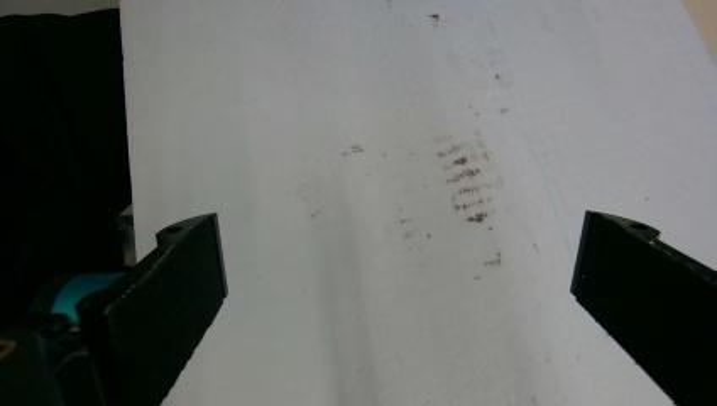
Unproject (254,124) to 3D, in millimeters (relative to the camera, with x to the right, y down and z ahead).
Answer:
(-79, -60, 280)

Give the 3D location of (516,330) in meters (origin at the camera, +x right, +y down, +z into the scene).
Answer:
(0.110, 0.089, 0.254)

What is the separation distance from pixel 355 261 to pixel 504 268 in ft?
0.35

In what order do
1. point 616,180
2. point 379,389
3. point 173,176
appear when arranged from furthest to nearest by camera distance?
1. point 616,180
2. point 173,176
3. point 379,389

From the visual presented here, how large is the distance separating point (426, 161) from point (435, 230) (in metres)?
0.05

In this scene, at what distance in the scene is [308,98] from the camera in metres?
0.29

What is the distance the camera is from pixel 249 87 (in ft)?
0.95

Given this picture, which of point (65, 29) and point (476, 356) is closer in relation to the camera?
point (476, 356)

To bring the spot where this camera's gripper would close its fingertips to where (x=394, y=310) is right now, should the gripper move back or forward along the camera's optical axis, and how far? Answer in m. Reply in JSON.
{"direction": "forward", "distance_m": 0.139}

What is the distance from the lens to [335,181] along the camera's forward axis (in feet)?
0.89

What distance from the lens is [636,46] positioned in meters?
0.33

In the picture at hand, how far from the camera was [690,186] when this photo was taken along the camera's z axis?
0.968 ft

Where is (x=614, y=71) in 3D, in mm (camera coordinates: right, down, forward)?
(226, -115, 320)

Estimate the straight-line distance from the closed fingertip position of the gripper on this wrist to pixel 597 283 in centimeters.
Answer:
5.6

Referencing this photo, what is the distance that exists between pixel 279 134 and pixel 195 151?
63 mm

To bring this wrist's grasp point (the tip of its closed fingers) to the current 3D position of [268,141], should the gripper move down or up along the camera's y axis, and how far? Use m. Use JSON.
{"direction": "up", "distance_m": 0.053}

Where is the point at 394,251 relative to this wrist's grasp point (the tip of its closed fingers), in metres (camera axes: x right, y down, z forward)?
(0.017, 0.028, 0.150)

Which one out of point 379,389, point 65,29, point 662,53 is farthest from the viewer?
point 65,29

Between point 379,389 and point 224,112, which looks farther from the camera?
point 224,112

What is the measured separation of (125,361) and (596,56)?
1.293 feet

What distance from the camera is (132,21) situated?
298mm

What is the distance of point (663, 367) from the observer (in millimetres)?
72

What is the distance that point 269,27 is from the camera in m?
0.30

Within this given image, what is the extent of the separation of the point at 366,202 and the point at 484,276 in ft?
0.33

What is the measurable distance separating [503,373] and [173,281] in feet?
0.78

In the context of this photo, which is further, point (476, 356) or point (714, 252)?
point (714, 252)

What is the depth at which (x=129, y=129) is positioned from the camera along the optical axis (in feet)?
0.89
